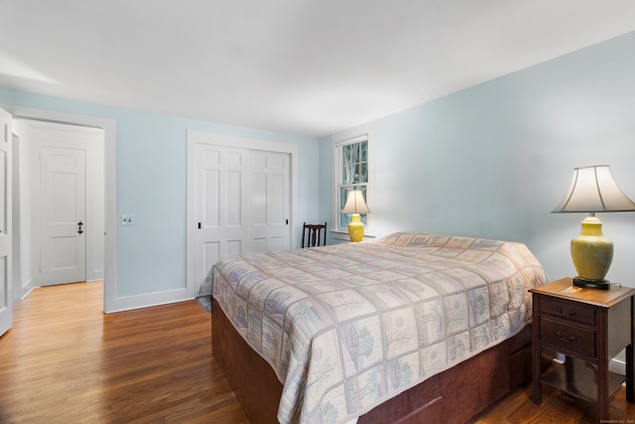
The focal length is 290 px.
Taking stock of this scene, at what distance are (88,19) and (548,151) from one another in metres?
3.26

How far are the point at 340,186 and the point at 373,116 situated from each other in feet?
3.77

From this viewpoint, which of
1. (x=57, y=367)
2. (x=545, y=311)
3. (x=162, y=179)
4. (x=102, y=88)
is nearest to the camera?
(x=545, y=311)

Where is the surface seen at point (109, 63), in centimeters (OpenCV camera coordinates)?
(-162, -116, 229)

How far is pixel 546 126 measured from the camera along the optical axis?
7.45 ft

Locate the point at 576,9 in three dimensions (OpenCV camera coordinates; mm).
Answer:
(1479, -1154, 1678)

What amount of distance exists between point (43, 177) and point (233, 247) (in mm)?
3080

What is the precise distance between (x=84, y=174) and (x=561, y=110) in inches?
239

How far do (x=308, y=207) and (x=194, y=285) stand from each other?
201cm

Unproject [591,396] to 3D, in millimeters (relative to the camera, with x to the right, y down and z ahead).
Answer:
(1515, 1019, 1625)

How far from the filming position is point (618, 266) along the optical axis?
1.98 metres

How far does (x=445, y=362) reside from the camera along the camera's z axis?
143 centimetres

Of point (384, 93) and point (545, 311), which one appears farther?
point (384, 93)

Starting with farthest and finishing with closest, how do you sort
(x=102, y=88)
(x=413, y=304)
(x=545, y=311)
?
1. (x=102, y=88)
2. (x=545, y=311)
3. (x=413, y=304)

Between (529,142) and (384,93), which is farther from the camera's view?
(384,93)

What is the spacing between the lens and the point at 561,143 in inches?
86.4

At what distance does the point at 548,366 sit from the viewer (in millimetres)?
2131

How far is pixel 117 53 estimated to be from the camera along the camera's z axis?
215 cm

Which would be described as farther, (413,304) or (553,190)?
(553,190)

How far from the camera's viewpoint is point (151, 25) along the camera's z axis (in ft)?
5.98

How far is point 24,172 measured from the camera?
13.5 ft

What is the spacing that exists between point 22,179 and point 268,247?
3462mm

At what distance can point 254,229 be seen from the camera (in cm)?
433
